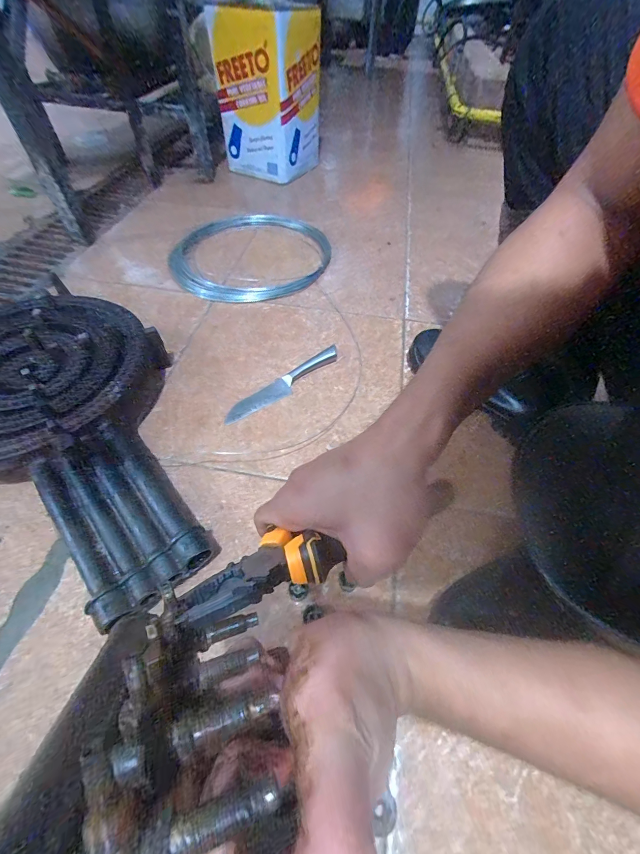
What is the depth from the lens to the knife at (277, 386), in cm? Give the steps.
Edges: (224, 423), (337, 354)
True size across the line of sight ≈ 22.4 cm
Size in pixels = sqrt((337 - 224)^2 + (423 - 354)^2) = 132 px
Focal length ≈ 330 px
Depth = focal length * true size / size in pixels = 330 * 22.4 / 132 = 56.0 cm
